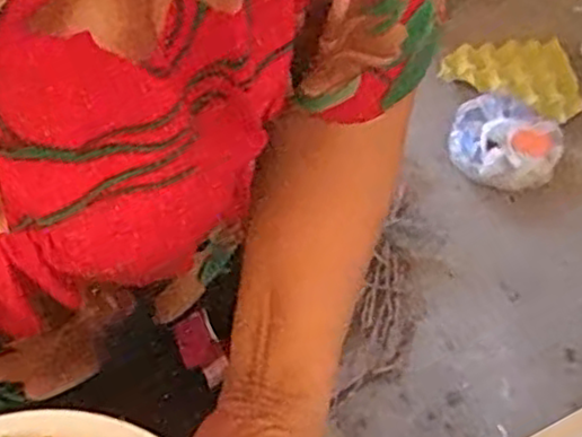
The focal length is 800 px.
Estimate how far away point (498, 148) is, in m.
1.339
